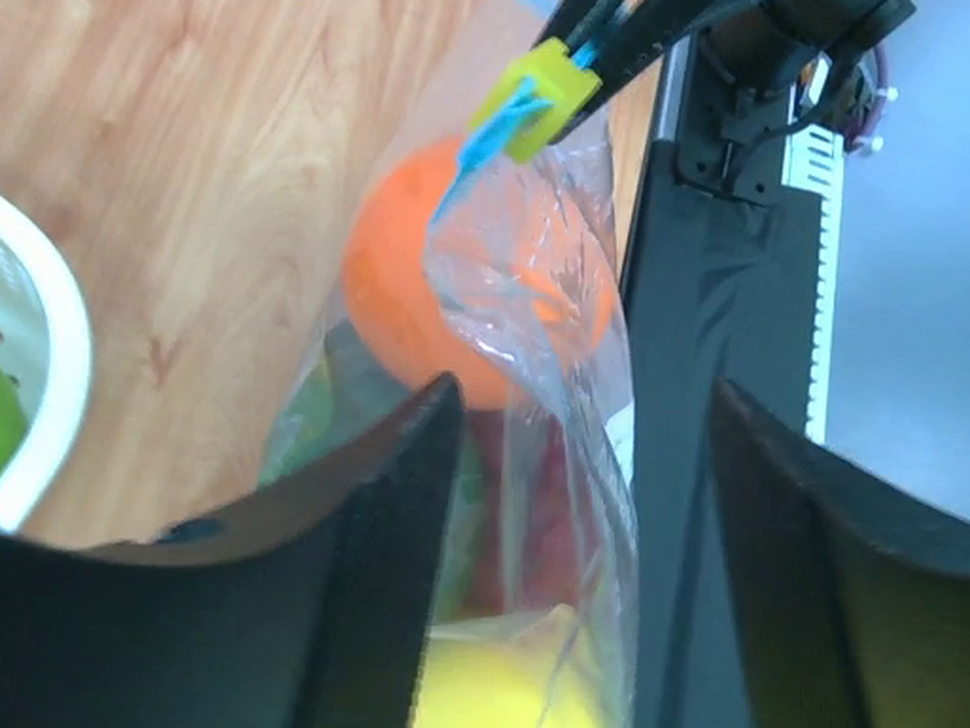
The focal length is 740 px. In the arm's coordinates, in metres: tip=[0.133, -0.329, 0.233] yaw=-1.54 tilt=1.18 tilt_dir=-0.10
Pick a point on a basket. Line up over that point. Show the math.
Basket: at (19, 320)
Where the gripper would land: (441, 471)
Gap right in the image ≈ -0.179 m
Gap up in the image ≈ 0.055 m
Image right, in the arm's axes = (cos(yaw), sin(yaw)) = (cos(-1.54), sin(-1.54)) = (0.031, -1.000)
Image up, in the arm's axes = (-sin(yaw), cos(yaw)) = (1.000, 0.031)
Move = gap right × image right + gap up × image up = -0.179 × (0.031, -1.000) + 0.055 × (1.000, 0.031) = (0.049, 0.181) m
New position = tip + move = (0.133, -0.329) + (0.049, 0.181) = (0.182, -0.148) m
Length of the move = √(0.049² + 0.181²) = 0.188 m
Lined up before the move (within 0.02 m)? 0.188 ≥ 0.02, so no
